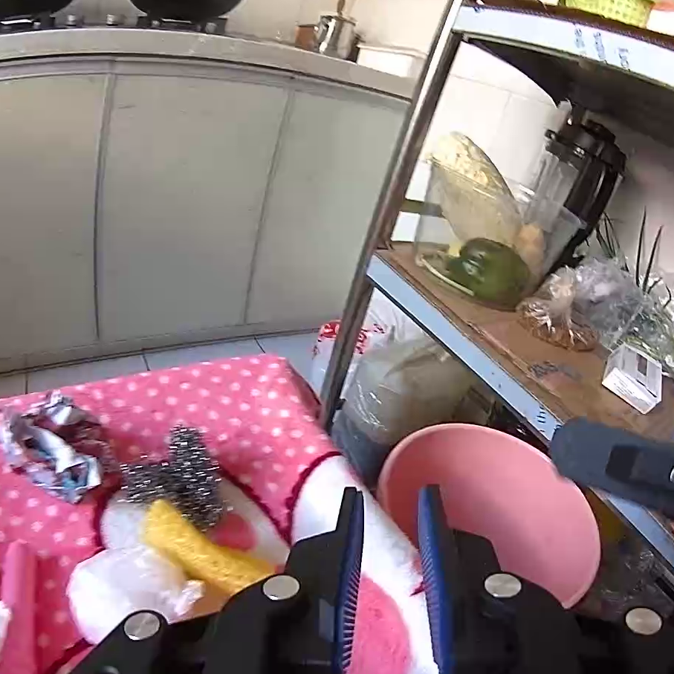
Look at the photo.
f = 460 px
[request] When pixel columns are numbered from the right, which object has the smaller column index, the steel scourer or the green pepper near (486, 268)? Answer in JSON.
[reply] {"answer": "the green pepper"}
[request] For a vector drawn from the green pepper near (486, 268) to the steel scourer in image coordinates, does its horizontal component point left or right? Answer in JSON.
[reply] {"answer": "left"}
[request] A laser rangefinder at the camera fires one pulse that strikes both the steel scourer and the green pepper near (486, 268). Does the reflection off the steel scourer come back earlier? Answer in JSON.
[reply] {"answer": "yes"}
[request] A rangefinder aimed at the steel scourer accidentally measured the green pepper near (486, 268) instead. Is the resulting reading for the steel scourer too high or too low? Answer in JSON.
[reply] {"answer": "too high"}
